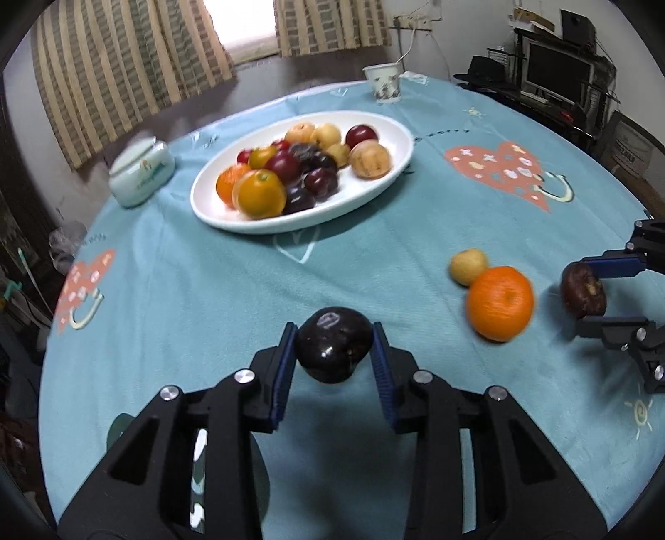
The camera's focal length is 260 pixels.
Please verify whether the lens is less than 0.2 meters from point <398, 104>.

No

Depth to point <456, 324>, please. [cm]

14.3

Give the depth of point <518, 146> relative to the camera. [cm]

26.6

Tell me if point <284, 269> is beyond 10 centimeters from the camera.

Yes

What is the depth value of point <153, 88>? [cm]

60.9

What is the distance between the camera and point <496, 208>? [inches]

7.9

